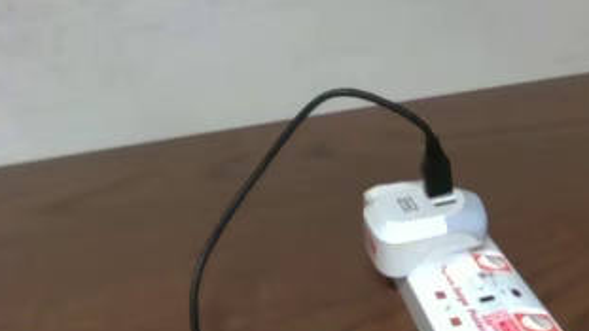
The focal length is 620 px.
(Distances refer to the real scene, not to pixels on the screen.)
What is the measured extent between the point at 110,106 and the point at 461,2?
1.147 ft

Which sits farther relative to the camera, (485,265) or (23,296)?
(23,296)

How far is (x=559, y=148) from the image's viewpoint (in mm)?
510

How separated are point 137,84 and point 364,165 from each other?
227mm

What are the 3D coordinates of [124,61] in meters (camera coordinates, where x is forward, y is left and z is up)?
(0.573, 0.153, 0.094)

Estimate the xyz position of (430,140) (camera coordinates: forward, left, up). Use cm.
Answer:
(35.0, -7.9, 1.4)

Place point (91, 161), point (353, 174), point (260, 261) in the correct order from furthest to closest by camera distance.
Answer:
1. point (91, 161)
2. point (353, 174)
3. point (260, 261)

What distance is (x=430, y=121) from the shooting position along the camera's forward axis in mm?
589

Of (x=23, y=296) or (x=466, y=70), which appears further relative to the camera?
(x=466, y=70)

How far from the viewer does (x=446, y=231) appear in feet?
1.130

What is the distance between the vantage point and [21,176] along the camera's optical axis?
586 millimetres

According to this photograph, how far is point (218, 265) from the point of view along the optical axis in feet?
1.383

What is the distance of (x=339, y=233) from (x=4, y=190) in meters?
0.322

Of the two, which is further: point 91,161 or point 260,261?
point 91,161

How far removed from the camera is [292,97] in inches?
24.18

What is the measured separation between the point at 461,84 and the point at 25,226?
43.2 cm

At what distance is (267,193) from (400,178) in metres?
0.108

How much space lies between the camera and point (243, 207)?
0.488 m

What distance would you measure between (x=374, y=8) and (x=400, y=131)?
120 mm

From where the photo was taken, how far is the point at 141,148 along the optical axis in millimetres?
615

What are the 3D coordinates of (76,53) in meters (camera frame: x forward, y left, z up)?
(0.564, 0.192, 0.099)

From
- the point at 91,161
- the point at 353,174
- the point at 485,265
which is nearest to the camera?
the point at 485,265

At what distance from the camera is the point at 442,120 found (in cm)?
58.9
